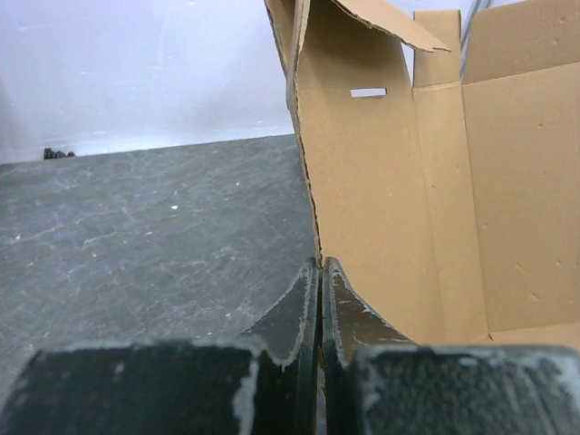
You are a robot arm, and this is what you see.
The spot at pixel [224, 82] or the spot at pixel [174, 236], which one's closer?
The spot at pixel [174, 236]
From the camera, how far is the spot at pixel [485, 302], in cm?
35.4cm
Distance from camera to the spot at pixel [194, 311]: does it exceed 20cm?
Yep
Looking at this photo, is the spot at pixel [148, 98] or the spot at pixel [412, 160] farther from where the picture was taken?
The spot at pixel [148, 98]
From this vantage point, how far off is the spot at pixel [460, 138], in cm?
32.5cm
